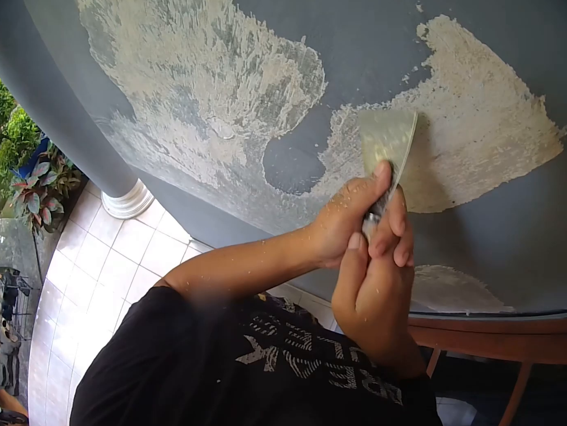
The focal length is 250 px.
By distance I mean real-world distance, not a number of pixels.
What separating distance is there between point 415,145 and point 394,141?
0.04 m

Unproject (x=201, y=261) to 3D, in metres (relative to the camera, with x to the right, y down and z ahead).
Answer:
(-0.107, 0.062, 0.309)

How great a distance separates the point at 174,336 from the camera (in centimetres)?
21.1

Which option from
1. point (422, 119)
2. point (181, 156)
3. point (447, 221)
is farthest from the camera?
point (181, 156)

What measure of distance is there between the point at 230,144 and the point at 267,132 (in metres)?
0.08

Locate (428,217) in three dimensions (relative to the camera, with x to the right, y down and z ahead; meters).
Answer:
(0.197, 0.004, 0.301)

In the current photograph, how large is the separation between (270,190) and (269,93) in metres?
0.23

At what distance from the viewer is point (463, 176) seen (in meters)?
0.21

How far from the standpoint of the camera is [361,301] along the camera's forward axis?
7.33 inches

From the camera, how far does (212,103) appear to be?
0.28 meters

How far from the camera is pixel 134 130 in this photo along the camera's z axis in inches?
17.20

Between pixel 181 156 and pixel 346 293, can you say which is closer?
pixel 346 293

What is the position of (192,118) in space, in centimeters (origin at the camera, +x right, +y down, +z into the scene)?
(-13.2, -13.9, 33.0)

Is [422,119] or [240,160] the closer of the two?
[422,119]

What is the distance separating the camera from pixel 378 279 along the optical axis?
0.605ft

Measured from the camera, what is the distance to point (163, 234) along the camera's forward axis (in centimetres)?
165.6

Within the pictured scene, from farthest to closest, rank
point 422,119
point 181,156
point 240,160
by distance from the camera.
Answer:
1. point 181,156
2. point 240,160
3. point 422,119

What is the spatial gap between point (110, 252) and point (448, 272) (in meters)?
2.00

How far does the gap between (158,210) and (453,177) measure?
6.089 ft

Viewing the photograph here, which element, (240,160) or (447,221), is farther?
(240,160)

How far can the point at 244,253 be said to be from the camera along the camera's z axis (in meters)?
0.28

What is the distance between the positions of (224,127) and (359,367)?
1.111 ft

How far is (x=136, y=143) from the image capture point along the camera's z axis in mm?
502
